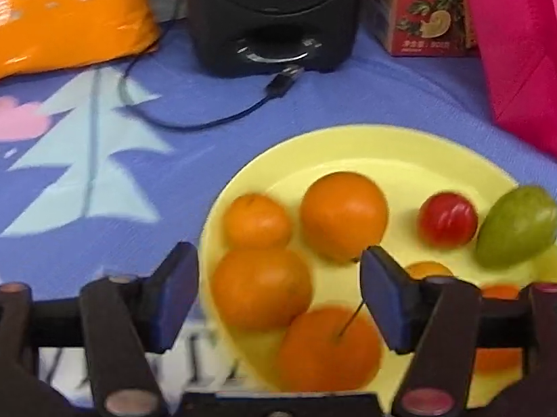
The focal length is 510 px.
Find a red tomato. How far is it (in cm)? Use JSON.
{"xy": [447, 219], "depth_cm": 24.0}
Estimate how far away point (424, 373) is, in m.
0.07
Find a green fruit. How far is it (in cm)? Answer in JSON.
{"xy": [518, 226], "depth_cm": 22.6}
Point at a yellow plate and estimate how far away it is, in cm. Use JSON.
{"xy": [394, 155], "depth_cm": 29.7}
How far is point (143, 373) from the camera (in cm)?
6.8
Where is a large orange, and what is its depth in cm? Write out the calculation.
Pixel: (344, 215)
Opposite edges: (307, 245), (378, 186)
Size in the image = √((378 - 307)² + (245 - 186)²) = 92 px
True size ≈ 4.3 cm
Distance from the camera = focal length × true size / size in the image = 510 × 4.3 / 92 = 23.8 cm
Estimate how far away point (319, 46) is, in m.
0.36
